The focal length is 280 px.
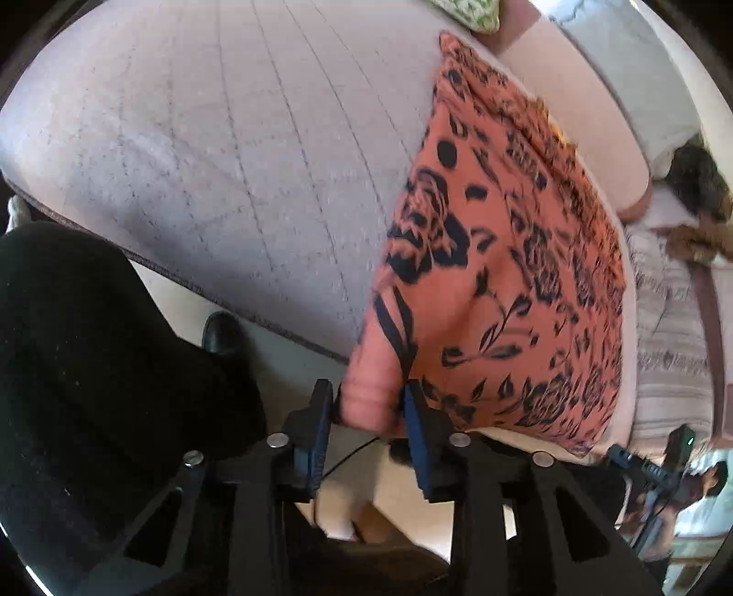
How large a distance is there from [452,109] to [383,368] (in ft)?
0.662

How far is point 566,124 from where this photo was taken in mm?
448

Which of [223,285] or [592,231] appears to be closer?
[223,285]

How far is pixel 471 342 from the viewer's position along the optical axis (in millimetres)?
155

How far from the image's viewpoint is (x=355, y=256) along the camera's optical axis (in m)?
0.147

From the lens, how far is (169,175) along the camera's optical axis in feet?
0.352

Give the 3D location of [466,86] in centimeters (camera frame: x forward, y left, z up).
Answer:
(19.8, -9.8, 22.3)

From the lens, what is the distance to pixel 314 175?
13.6 centimetres

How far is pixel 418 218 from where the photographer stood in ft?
0.444

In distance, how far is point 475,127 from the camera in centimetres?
18.4

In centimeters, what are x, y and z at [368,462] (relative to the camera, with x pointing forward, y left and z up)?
(53.8, -0.3, -31.6)

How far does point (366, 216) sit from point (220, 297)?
0.321 feet

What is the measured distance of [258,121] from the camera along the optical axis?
0.398ft

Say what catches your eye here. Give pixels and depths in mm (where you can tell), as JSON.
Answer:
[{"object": "orange floral garment", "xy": [500, 256]}, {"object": "quilted cushion", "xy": [220, 151], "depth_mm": 114}]

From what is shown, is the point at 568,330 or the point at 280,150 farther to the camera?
the point at 568,330

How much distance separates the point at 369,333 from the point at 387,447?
52.2 cm

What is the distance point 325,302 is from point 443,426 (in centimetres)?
9.3

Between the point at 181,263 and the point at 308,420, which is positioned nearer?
the point at 308,420
